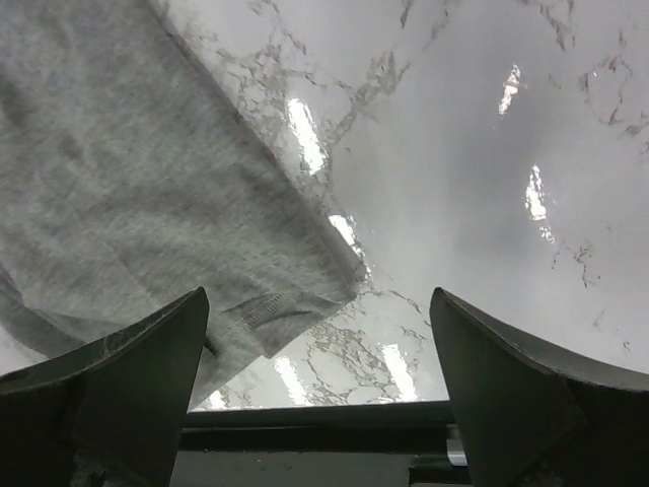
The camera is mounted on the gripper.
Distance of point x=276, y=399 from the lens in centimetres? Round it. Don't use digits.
Twenty-four centimetres
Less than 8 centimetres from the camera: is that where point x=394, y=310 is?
No
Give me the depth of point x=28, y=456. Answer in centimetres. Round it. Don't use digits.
Six centimetres
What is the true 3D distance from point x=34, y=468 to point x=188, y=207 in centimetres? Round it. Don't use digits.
Fourteen centimetres
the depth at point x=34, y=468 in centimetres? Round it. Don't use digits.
Six centimetres
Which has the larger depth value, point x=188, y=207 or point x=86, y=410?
Point x=188, y=207
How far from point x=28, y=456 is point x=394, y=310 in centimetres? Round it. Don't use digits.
Fifteen centimetres
